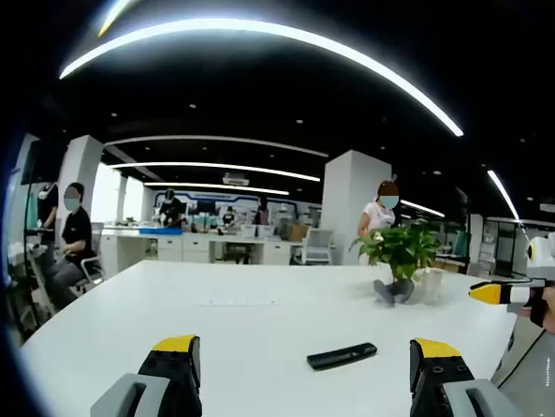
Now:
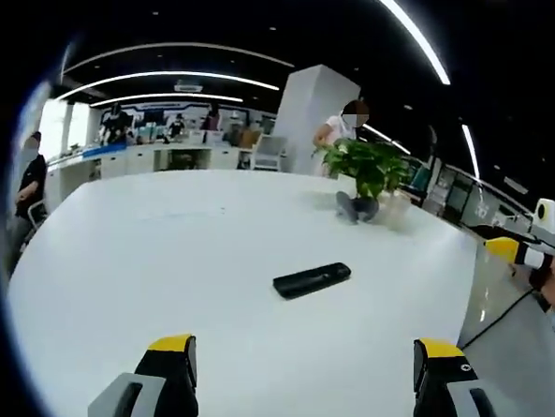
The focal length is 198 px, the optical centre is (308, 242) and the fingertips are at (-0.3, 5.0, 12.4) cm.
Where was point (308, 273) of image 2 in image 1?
[338, 352]
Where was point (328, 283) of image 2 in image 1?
[355, 359]
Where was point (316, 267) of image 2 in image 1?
[346, 347]
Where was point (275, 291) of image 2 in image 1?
[308, 365]
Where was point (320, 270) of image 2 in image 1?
[349, 349]
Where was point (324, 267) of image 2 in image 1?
[353, 347]
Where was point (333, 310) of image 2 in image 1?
[356, 380]
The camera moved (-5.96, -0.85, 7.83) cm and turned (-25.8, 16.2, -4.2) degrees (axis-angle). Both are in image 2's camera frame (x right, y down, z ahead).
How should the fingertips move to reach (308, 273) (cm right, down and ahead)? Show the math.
Match in image 1: (338, 352)
Lens distortion: too large to triangulate
Depth ~ 32.7 cm
Right of the camera = (x - centre x) * depth / focal length = (308 - 308) * 32.7 / 198 = 0.0 cm
Down from the camera = (y - centre y) * depth / focal length = (273 - 242) * 32.7 / 198 = 5.1 cm
Offset = (right, down, depth) - fingertips = (0.0, 5.1, 32.7) - (-0.3, 5.0, 12.4) = (0.3, 0.1, 20.3) cm
Between the fingers? no
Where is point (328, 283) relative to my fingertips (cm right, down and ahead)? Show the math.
Match in image 1: (355, 359)
Lens distortion: too large to triangulate
Depth ~ 32.7 cm
Right of the camera = (x - centre x) * depth / focal length = (328 - 308) * 32.7 / 198 = 3.3 cm
Down from the camera = (y - centre y) * depth / focal length = (283 - 242) * 32.7 / 198 = 6.8 cm
Offset = (right, down, depth) - fingertips = (3.3, 6.8, 32.7) - (-0.3, 5.0, 12.4) = (3.6, 1.8, 20.3) cm
Between the fingers? no
